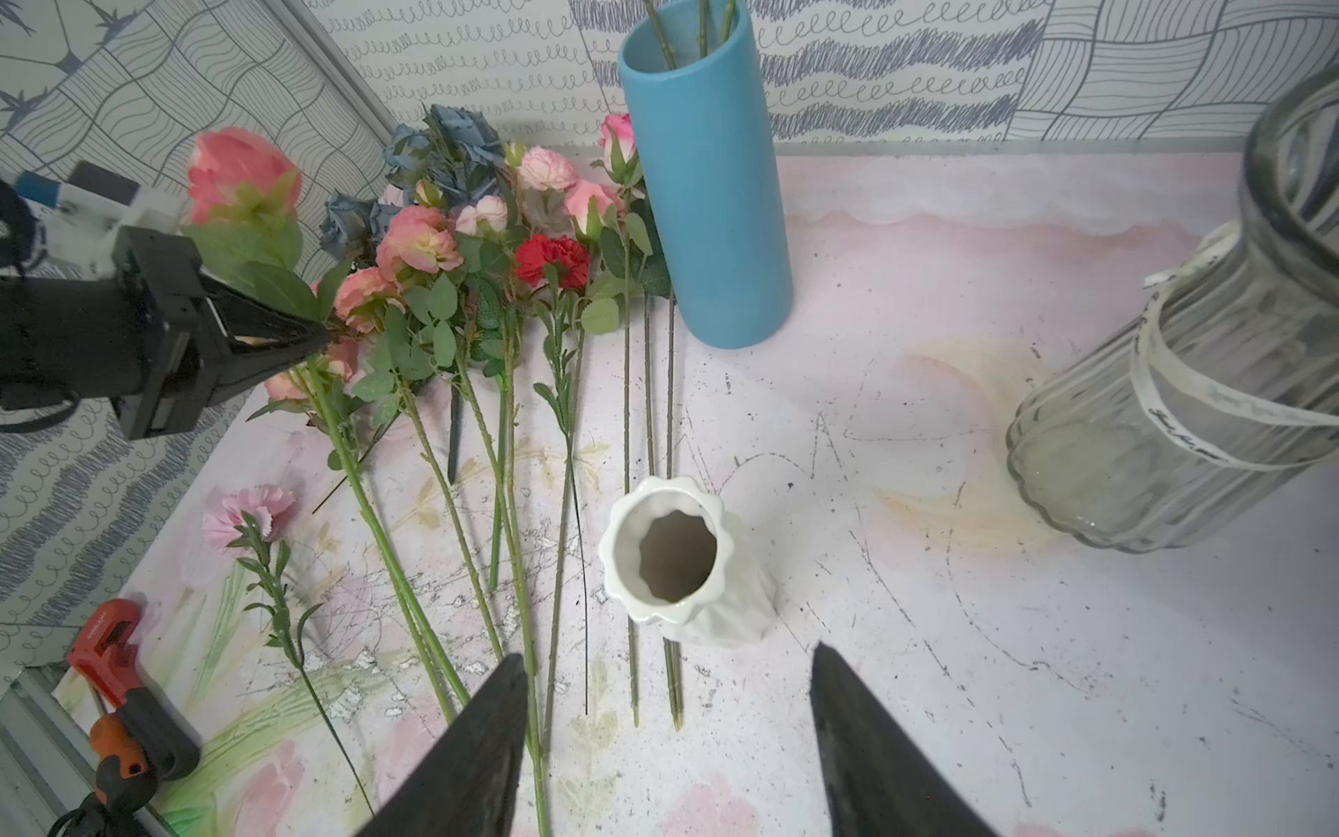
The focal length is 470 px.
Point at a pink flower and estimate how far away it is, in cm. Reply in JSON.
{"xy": [546, 169], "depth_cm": 46.4}
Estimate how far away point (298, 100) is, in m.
0.617
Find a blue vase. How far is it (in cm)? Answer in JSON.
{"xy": [699, 106], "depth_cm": 24.0}
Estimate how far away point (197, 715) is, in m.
0.408
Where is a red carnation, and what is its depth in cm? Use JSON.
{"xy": [541, 251], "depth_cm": 43.5}
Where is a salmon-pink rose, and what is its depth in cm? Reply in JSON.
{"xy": [583, 193], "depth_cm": 46.8}
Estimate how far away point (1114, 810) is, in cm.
23.6
